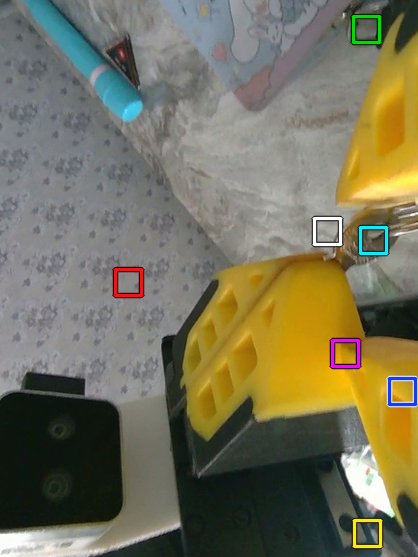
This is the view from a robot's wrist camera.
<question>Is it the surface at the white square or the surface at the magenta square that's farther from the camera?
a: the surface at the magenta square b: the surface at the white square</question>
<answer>b: the surface at the white square</answer>
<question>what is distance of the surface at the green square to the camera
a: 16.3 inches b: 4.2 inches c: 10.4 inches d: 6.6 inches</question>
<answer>c: 10.4 inches</answer>
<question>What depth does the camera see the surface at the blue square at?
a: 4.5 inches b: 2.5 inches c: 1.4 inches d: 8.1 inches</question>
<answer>b: 2.5 inches</answer>
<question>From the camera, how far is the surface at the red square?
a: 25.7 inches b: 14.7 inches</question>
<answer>a: 25.7 inches</answer>
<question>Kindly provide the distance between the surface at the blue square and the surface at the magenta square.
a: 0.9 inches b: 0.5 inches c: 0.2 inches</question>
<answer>a: 0.9 inches</answer>
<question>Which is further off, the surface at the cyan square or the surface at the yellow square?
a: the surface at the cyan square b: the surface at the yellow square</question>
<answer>b: the surface at the yellow square</answer>
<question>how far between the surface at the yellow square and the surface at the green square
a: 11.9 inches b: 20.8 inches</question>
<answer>a: 11.9 inches</answer>
